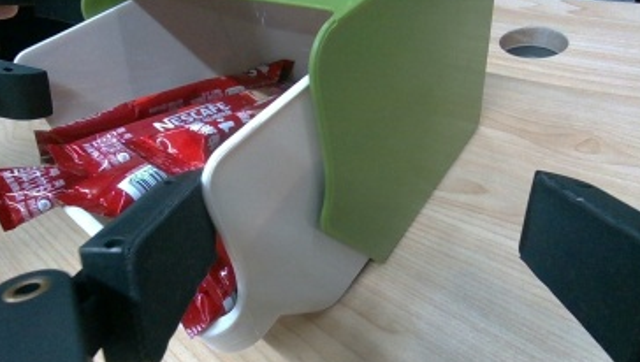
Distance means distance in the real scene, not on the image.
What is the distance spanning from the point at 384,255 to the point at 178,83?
0.472 feet

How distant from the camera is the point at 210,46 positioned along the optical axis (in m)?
0.217

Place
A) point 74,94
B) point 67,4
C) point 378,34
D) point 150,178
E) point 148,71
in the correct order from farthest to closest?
point 67,4 > point 148,71 > point 74,94 > point 150,178 > point 378,34

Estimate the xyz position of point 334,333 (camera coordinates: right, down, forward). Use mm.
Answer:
(7, 69, 174)

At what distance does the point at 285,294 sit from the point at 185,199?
0.077m

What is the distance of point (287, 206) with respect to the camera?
105mm

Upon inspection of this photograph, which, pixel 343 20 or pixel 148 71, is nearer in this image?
pixel 343 20

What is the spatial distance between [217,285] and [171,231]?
0.146ft

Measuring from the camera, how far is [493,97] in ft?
0.868

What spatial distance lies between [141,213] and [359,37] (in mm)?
75

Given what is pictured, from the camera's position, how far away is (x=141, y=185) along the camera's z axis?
0.468ft

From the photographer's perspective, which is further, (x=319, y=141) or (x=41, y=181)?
(x=41, y=181)

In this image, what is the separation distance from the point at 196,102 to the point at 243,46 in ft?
0.192

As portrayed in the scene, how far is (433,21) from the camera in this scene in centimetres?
14.2

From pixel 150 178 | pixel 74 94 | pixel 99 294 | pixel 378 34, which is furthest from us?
pixel 74 94

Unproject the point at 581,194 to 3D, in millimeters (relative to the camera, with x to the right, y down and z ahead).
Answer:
(55, 3, 79)

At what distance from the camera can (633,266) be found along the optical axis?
0.064 m

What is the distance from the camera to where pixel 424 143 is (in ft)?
0.583

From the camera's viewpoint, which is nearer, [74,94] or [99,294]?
[99,294]

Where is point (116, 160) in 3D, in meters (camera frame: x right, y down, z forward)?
(-0.084, -0.008, 0.160)

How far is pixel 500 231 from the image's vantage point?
0.192 metres

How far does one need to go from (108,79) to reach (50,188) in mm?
60

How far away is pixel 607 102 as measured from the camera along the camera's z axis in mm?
239
